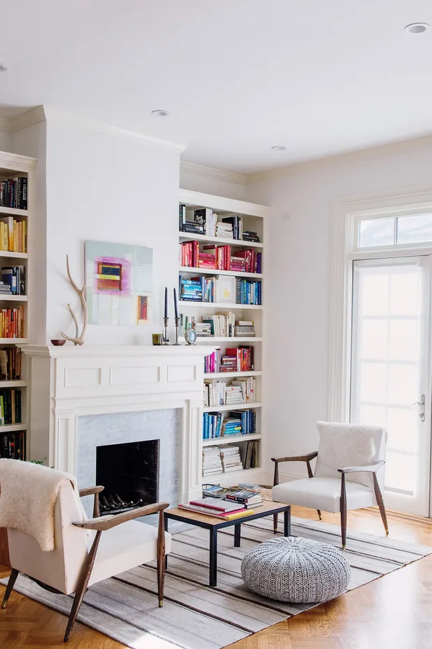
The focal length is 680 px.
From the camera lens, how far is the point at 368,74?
4193mm

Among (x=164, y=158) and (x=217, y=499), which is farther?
(x=164, y=158)

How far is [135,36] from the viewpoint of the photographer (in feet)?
12.1

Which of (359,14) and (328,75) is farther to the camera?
(328,75)

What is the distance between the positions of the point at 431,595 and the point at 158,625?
1599 mm

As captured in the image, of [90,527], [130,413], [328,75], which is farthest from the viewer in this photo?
[130,413]

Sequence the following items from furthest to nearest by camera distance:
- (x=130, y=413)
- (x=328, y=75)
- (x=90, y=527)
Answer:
(x=130, y=413), (x=328, y=75), (x=90, y=527)

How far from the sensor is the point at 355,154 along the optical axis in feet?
19.6

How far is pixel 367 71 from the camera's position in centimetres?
414

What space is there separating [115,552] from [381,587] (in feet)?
5.41

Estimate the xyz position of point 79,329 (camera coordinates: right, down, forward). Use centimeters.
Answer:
(-100, 4, 500)

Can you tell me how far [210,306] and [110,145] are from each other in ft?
5.77

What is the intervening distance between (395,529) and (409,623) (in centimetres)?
173

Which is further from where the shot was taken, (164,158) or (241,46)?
(164,158)

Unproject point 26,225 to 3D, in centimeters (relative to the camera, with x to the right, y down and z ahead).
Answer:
(-138, -72, 499)

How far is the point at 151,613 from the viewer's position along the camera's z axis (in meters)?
3.54

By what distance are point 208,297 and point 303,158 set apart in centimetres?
153

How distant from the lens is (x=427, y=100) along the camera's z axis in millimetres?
4637

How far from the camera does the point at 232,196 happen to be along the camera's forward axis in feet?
22.4

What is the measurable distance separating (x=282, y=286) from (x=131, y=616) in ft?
12.4

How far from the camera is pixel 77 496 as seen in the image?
3.26 m

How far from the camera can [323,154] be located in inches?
239

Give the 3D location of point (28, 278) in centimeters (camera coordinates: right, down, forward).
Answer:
(-136, -33, 496)
